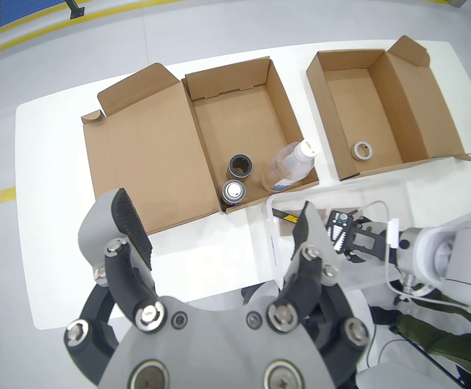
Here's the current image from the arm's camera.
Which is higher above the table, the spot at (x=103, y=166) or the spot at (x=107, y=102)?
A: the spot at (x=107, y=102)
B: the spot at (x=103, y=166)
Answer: A
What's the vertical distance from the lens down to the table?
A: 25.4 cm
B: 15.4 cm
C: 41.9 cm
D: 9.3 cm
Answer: C
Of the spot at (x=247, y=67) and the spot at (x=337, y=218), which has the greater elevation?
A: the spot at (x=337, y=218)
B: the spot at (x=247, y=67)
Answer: A
